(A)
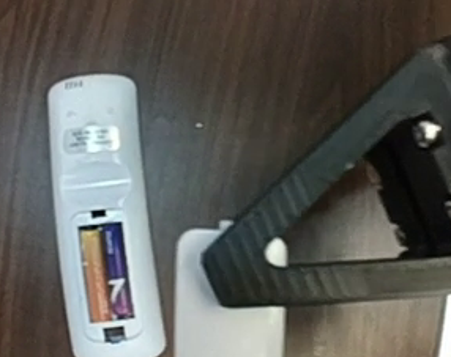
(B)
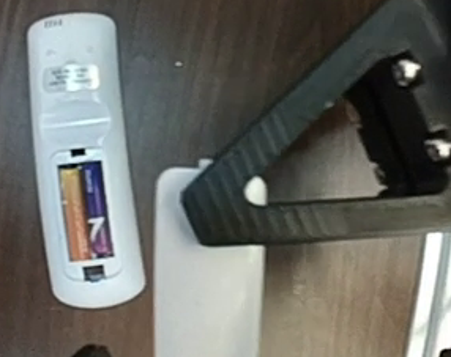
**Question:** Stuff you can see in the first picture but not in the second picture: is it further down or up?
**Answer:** up

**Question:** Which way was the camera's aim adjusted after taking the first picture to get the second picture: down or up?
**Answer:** down

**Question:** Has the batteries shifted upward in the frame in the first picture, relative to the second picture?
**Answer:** no

